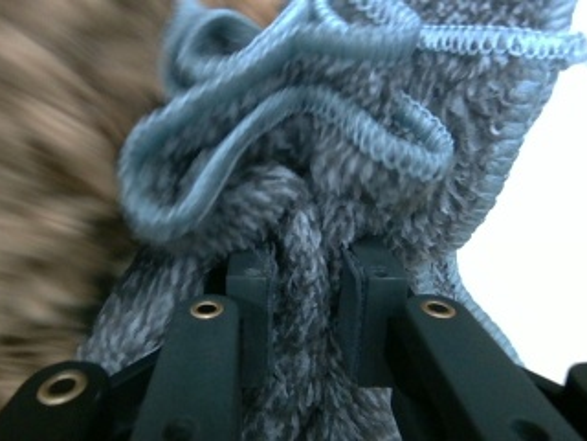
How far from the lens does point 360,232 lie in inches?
3.66

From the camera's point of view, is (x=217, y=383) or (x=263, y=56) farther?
(x=263, y=56)

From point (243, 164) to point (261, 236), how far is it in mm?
17

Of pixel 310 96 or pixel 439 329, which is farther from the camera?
pixel 310 96

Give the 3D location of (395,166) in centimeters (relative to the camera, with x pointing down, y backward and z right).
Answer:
(-1.1, -8.6, 2.1)

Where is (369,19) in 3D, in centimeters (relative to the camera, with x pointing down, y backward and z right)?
(-4.4, -8.9, 1.7)

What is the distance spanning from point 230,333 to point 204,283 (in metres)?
0.028

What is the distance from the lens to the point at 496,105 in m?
0.086

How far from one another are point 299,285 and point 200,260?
23 mm

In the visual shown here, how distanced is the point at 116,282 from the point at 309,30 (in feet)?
0.236

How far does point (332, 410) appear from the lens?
92 millimetres

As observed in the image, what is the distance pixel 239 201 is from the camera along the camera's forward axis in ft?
0.285

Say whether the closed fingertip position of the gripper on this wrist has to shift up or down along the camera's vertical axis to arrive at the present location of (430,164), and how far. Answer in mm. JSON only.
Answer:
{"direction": "up", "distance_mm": 18}

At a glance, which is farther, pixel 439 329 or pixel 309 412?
pixel 309 412

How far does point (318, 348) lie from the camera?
0.090 meters

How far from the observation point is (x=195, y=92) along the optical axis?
0.082 m

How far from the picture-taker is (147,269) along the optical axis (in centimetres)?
9.2

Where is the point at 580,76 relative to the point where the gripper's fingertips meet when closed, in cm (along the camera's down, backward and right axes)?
(-6.4, -5.3, 11.3)

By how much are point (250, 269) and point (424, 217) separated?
44 mm

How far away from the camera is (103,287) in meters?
0.091

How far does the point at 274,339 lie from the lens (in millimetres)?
89

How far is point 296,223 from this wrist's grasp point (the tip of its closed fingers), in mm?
25

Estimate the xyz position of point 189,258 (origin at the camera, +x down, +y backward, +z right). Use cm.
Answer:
(0.9, -9.0, -2.4)

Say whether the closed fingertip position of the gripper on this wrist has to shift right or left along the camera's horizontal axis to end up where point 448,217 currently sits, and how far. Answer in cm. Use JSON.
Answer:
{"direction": "right", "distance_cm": 3.5}
